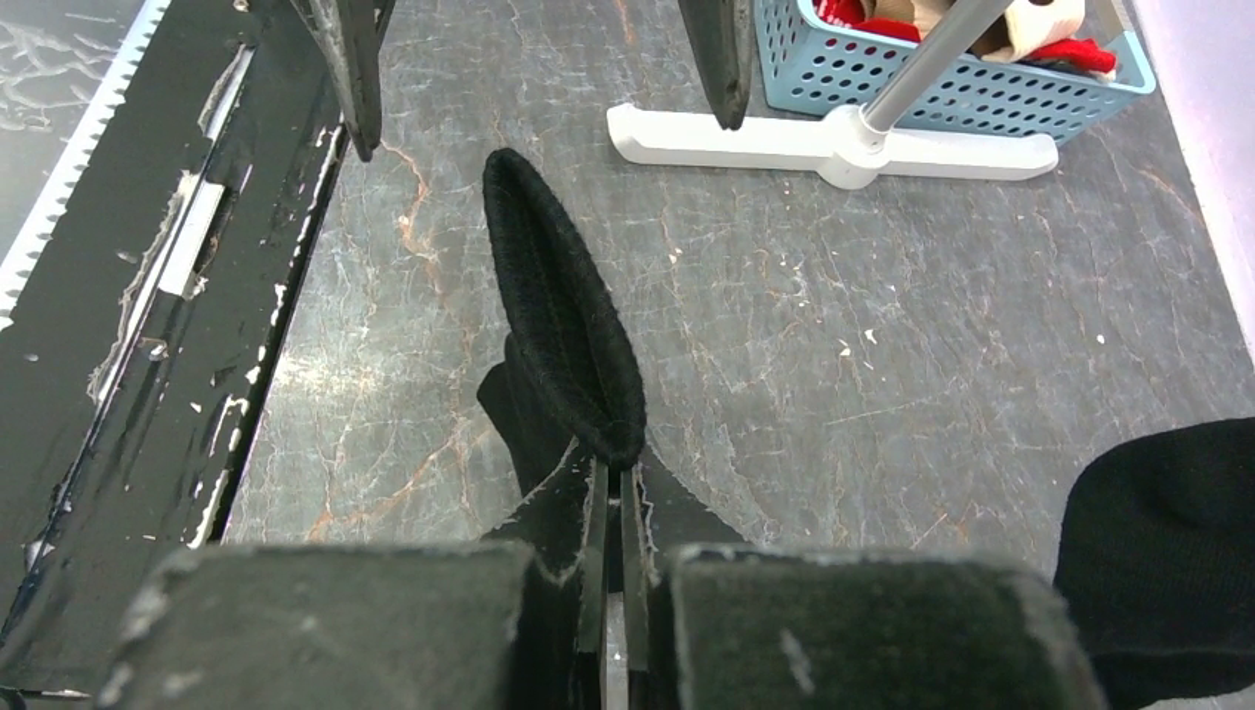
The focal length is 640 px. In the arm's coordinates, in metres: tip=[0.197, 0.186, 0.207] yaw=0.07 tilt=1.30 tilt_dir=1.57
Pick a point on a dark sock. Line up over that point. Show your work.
Dark sock: pixel (1156, 540)
Going straight down, the gripper lands at: (518, 536)
Offset right in the image ~ 0.155 m
Offset up in the image ~ -0.021 m
Image right, in the arm's axes = (cos(yaw), sin(yaw)) = (cos(0.07), sin(0.07)) = (0.998, 0.070)
Image up, in the arm's axes = (-sin(yaw), cos(yaw)) = (-0.070, 0.998)
Move = offset right * image right + offset up * image up = 0.155 * (0.998, 0.070) + (-0.021) * (-0.070, 0.998) = (0.156, -0.010) m
Target = tip + move = (0.197, 0.186) + (0.156, -0.010) = (0.353, 0.176) m
Distance to move = sqrt(0.156**2 + (-0.010)**2) = 0.156 m
Lined up to begin with (within 0.02 m)? 0.156 >= 0.02, so no
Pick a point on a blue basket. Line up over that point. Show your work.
Blue basket: pixel (829, 65)
Going straight down, the gripper lands at: (518, 536)
Offset right in the image ~ 0.186 m
Offset up in the image ~ 0.315 m
Image right, in the arm's axes = (cos(yaw), sin(yaw)) = (cos(0.07), sin(0.07)) = (0.998, 0.070)
Image up, in the arm's axes = (-sin(yaw), cos(yaw)) = (-0.070, 0.998)
Move = offset right * image right + offset up * image up = 0.186 * (0.998, 0.070) + 0.315 * (-0.070, 0.998) = (0.164, 0.327) m
Target = tip + move = (0.197, 0.186) + (0.164, 0.327) = (0.361, 0.513) m
Distance to move = sqrt(0.164**2 + 0.327**2) = 0.366 m
Lined up to begin with (within 0.02 m)? 0.366 >= 0.02, so no
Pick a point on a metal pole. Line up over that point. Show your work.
Metal pole: pixel (903, 89)
Going straight down, the gripper lands at: (518, 536)
Offset right in the image ~ 0.218 m
Offset up in the image ~ 0.275 m
Image right, in the arm's axes = (cos(yaw), sin(yaw)) = (cos(0.07), sin(0.07)) = (0.998, 0.070)
Image up, in the arm's axes = (-sin(yaw), cos(yaw)) = (-0.070, 0.998)
Move = offset right * image right + offset up * image up = 0.218 * (0.998, 0.070) + 0.275 * (-0.070, 0.998) = (0.198, 0.290) m
Target = tip + move = (0.197, 0.186) + (0.198, 0.290) = (0.395, 0.476) m
Distance to move = sqrt(0.198**2 + 0.290**2) = 0.351 m
Lined up to begin with (within 0.02 m)? 0.351 >= 0.02, so no
